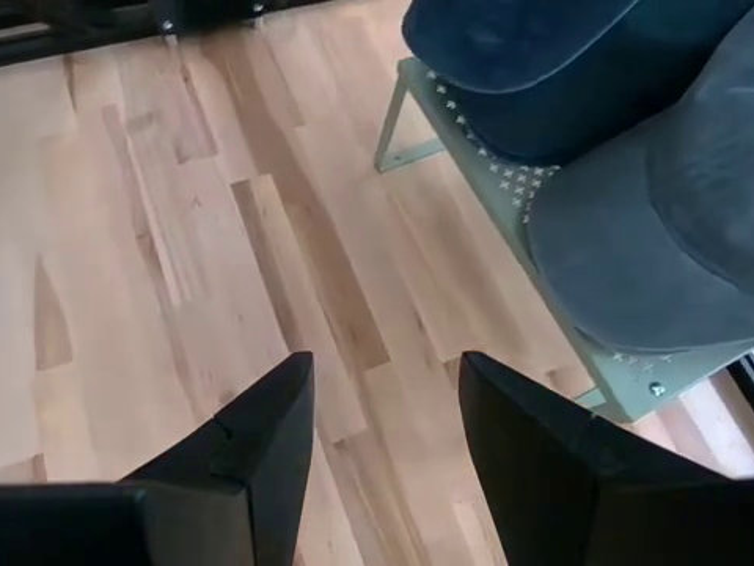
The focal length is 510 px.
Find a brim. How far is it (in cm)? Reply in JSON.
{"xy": [638, 296], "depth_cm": 30.7}
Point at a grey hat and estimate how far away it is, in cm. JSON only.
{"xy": [684, 227], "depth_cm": 28.6}
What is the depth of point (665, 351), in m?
0.31
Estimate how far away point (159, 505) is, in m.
0.04
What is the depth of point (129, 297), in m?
0.48
